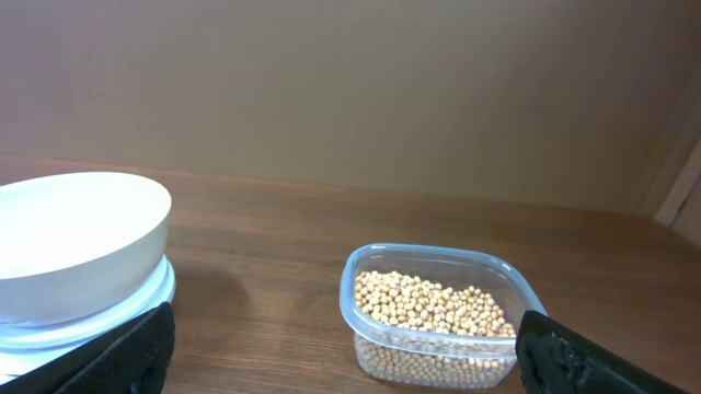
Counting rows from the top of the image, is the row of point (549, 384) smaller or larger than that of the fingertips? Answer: larger
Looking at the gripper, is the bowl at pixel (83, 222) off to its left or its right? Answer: left
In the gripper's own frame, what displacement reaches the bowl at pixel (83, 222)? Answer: left: 26.9 cm; down: 10.1 cm; forward: 24.0 cm
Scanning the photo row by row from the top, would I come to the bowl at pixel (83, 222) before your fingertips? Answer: yes
